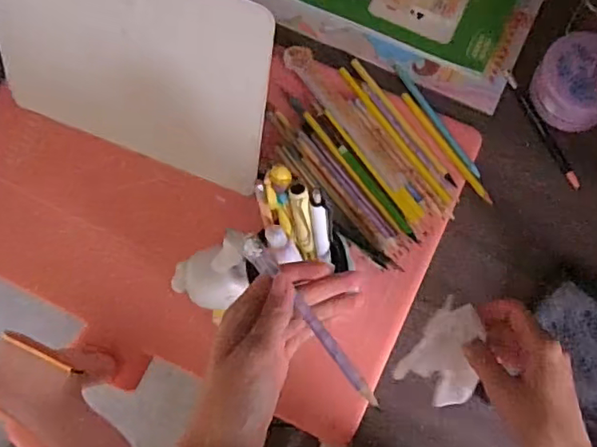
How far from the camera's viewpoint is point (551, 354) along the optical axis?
1.117 ft

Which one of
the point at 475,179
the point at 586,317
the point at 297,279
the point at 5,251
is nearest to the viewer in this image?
the point at 297,279

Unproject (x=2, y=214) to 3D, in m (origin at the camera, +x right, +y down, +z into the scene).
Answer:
(-0.281, -0.011, 0.575)

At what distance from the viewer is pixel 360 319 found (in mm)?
494

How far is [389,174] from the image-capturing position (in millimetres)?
512

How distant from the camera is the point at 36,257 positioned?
569 mm

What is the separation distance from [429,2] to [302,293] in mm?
354

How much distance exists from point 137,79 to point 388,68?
24.3cm

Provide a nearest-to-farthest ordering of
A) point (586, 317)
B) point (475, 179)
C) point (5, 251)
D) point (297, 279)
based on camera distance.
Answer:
1. point (297, 279)
2. point (586, 317)
3. point (475, 179)
4. point (5, 251)

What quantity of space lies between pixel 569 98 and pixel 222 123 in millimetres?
324

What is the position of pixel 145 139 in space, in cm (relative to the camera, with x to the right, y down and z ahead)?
(-14.5, -8.4, 55.4)

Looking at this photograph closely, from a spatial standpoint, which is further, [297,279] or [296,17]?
[296,17]

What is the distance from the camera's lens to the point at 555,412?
326mm

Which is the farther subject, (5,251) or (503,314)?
(5,251)

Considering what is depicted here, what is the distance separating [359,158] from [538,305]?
215mm

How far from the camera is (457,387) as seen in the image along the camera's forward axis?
1.316ft

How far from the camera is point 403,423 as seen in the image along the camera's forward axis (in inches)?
19.29

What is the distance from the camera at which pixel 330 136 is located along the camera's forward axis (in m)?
0.528

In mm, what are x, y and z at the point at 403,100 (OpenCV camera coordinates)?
(108, -124, 534)

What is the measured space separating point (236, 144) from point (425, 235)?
192mm

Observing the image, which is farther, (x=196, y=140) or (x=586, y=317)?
(x=196, y=140)

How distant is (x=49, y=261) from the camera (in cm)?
57.0

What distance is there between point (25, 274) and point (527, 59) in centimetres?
53.6
